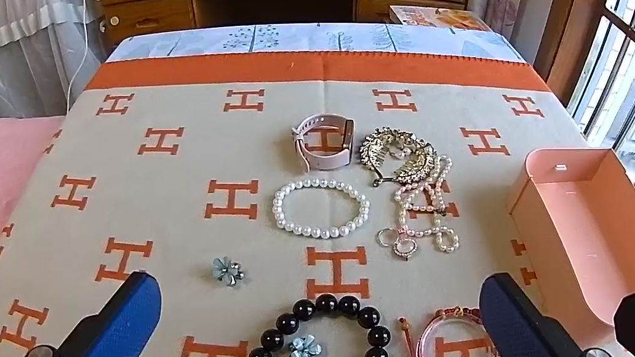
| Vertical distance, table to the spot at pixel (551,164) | 2.9 centimetres |
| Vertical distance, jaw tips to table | 13.3 centimetres |
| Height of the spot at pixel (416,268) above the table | 0.0 centimetres |
